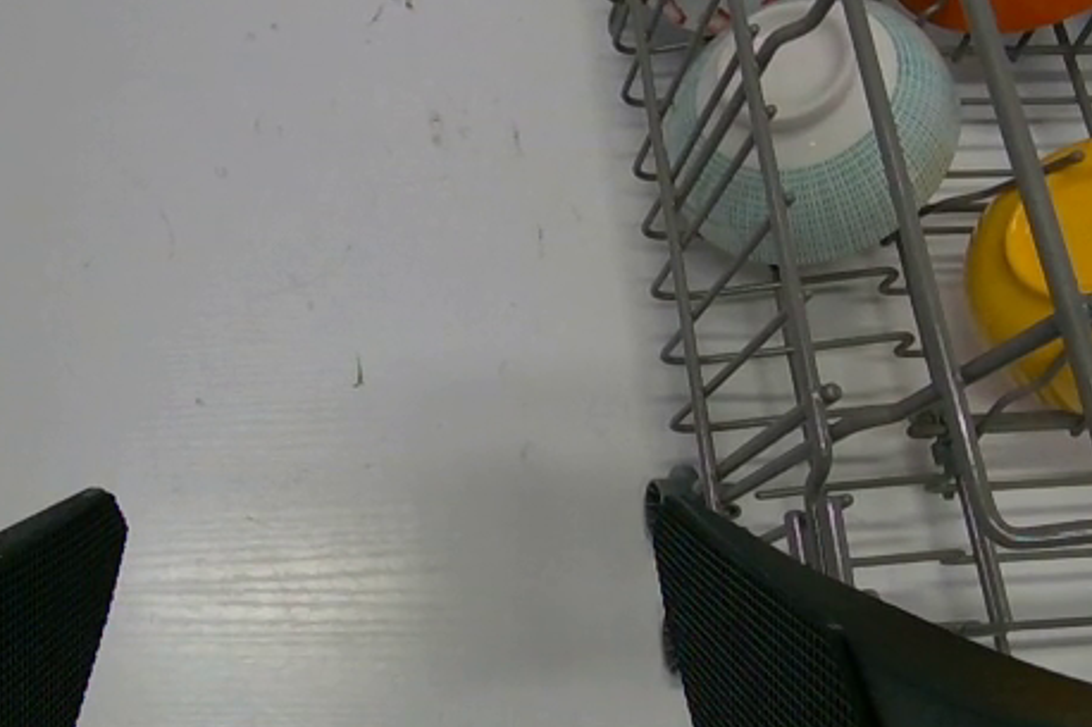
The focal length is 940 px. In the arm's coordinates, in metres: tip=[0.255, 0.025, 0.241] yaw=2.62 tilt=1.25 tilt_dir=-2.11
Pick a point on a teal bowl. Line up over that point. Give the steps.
Teal bowl: at (823, 134)
Going straight down, the gripper lands at: (378, 664)
Offset right in the image ≈ 0.156 m
Offset up in the image ≈ 0.175 m
Image right, in the arm's axes = (cos(yaw), sin(yaw)) = (cos(2.62), sin(2.62)) = (-0.867, 0.498)
Image up, in the arm's axes = (-sin(yaw), cos(yaw)) = (-0.498, -0.867)
Move = offset right × image right + offset up × image up = 0.156 × (-0.867, 0.498) + 0.175 × (-0.498, -0.867) = (-0.222, -0.074) m
Goal = tip + move = (0.255, 0.025) + (-0.222, -0.074) = (0.033, -0.049) m
Length of the move = √((-0.222)² + (-0.074)²) = 0.234 m
Lined up before the move (within 0.02 m)? 0.234 ≥ 0.02, so no
